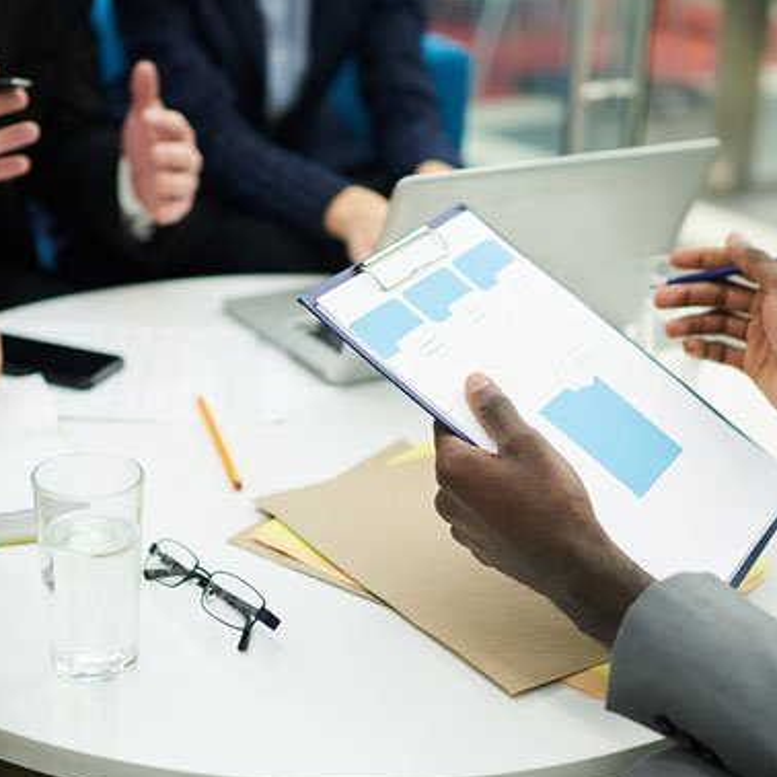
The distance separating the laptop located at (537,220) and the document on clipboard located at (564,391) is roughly 9.1 inches.
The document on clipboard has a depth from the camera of 47.2 inches.
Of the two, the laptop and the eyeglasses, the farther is the laptop.
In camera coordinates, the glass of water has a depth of 43.7 inches.
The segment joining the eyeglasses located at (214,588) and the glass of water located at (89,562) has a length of 4.1 inches.
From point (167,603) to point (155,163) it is 23.5 inches.
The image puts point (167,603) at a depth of 47.2 inches.
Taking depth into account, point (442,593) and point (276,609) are 4.0 inches apart.
